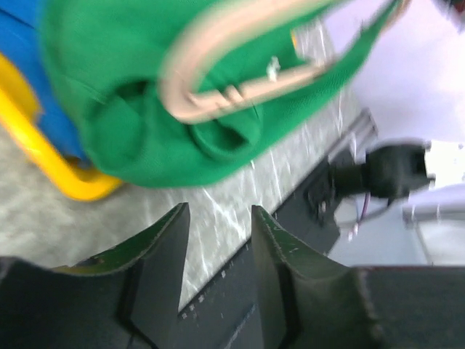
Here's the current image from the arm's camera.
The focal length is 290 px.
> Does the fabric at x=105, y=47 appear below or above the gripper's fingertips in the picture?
Above.
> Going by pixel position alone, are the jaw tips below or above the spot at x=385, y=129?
Below.
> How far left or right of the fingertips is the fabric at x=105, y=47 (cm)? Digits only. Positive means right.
-8.5
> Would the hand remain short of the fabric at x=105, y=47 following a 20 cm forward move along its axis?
No.
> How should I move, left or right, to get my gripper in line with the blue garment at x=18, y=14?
left
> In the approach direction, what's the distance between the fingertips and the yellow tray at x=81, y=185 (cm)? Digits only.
3.3
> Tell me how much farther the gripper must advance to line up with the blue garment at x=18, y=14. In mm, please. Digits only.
158
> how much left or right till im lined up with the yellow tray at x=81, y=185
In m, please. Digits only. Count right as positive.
-0.095
